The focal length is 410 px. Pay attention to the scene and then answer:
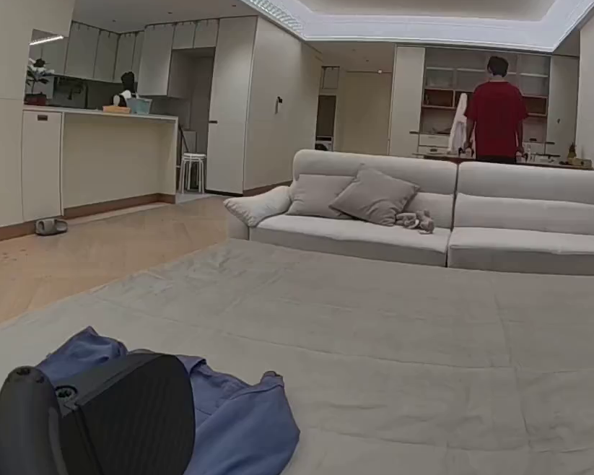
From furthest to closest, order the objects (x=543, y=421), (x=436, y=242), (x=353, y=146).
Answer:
(x=353, y=146)
(x=436, y=242)
(x=543, y=421)

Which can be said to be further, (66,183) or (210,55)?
(210,55)

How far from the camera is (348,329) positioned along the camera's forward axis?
2.647 feet

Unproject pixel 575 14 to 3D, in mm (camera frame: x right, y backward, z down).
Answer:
(2845, -3142, -2369)

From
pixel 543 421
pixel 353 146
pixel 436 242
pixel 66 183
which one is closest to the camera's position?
pixel 543 421

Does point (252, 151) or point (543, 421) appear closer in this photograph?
point (543, 421)

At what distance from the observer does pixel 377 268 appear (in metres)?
1.196

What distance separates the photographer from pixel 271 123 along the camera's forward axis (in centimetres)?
561.3

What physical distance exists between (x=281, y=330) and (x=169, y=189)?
408.6 centimetres

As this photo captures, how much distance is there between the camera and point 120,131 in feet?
12.499

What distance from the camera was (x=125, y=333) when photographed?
76.3 cm

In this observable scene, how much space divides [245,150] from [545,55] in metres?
4.469

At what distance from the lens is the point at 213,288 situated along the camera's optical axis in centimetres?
102.3

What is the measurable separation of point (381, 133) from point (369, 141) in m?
0.262

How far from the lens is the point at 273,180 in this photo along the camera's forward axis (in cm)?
592.6

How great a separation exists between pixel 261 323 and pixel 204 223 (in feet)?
10.015

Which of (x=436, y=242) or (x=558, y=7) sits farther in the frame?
(x=558, y=7)

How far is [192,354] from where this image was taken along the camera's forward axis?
2.320 feet

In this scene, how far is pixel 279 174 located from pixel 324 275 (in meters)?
5.058

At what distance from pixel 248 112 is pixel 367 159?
2.768 meters

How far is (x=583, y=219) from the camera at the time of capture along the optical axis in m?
2.061

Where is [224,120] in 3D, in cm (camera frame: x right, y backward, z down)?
(-97.5, -510.3, -143.1)

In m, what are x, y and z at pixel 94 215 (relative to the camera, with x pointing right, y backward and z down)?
(-1.969, -3.749, -0.139)
